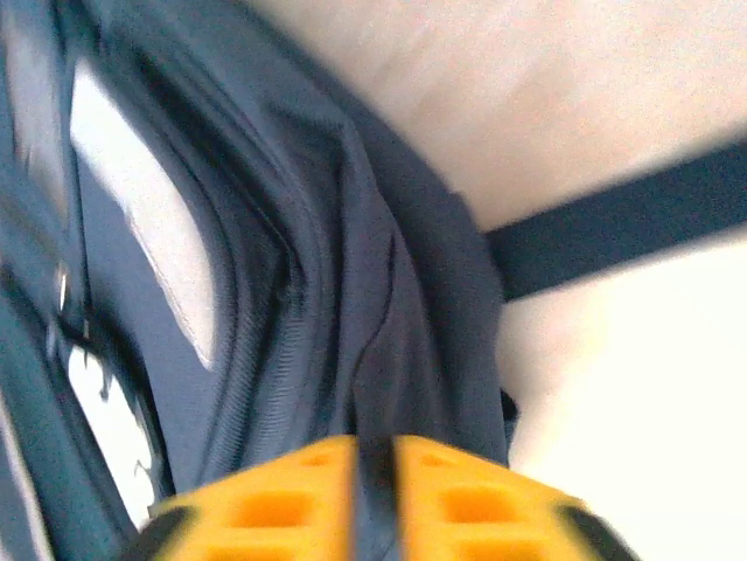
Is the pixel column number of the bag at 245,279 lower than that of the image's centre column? yes
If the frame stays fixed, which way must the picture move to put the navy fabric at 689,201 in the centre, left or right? left
